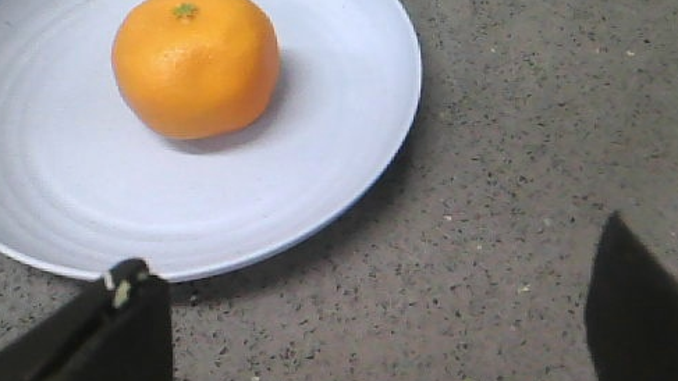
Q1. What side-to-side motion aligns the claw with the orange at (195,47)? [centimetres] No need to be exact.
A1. Left 8cm.

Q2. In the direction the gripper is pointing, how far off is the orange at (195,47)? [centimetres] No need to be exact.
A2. 20cm.

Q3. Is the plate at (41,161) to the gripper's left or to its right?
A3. Left.

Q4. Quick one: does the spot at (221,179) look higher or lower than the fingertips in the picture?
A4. Higher.

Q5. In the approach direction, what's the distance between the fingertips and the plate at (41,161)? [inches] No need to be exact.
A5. 8in.

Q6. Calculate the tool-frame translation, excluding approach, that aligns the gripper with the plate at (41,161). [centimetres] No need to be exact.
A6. Left 16cm / down 6cm.

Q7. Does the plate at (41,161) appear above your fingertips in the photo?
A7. Yes.

